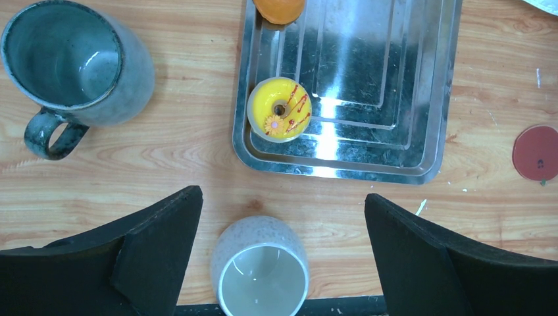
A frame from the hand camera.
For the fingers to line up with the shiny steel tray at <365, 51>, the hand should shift 94mm to the right.
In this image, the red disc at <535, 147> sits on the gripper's right.
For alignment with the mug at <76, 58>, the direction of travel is left.
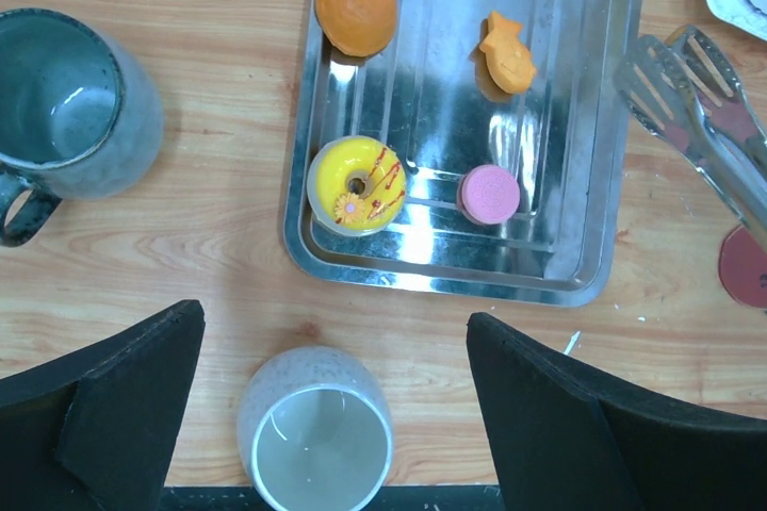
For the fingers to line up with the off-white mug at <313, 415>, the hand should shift 16mm to the left.
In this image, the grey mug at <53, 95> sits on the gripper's left.
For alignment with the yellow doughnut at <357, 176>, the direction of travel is right.
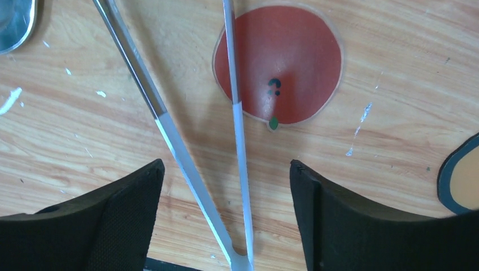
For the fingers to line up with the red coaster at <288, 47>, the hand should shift 40mm to the right.
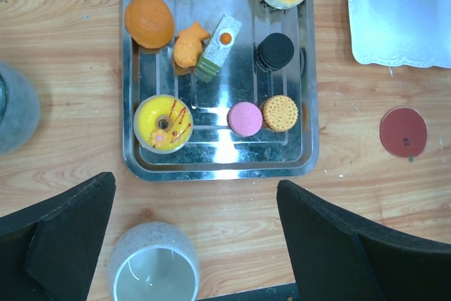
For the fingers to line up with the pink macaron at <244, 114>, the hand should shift 59mm to the right.
